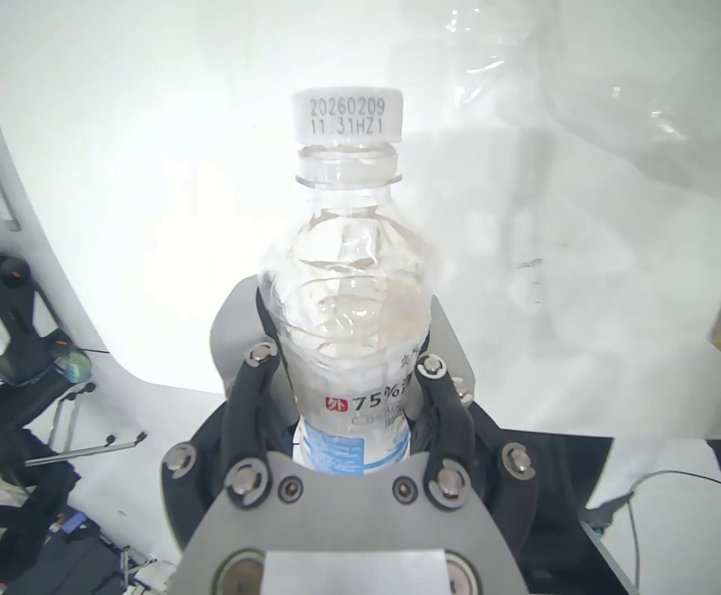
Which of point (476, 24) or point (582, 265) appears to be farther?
point (582, 265)

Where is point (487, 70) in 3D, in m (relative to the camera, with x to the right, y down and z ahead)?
(0.067, -0.113, 0.124)

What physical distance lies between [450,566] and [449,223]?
0.510ft

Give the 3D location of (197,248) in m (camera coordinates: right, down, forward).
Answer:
(-0.122, -0.042, 0.211)

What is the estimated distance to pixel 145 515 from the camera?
2345mm

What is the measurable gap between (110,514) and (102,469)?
109.7cm

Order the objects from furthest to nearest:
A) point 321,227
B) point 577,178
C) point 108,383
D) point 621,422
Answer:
point 108,383 > point 621,422 > point 577,178 > point 321,227

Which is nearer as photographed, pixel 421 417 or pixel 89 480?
pixel 421 417

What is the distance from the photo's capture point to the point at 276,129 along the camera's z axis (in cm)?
15.8

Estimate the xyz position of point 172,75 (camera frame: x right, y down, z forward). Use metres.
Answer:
(-0.110, -0.140, 0.155)

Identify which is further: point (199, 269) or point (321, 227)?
point (199, 269)

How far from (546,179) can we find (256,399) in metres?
0.175

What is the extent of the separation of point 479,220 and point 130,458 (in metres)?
2.725

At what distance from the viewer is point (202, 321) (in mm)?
248

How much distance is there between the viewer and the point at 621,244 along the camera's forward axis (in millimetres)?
145

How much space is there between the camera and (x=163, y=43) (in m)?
0.147

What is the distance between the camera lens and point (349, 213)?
8.0 cm

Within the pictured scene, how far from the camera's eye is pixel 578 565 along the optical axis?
448 mm

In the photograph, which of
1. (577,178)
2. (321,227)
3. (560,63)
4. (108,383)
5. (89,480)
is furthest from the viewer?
(89,480)

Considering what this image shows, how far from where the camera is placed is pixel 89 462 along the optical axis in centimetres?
212.9

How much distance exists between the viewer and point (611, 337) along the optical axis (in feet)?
0.559

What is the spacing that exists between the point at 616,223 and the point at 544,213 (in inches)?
1.58

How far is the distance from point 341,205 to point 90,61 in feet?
0.772
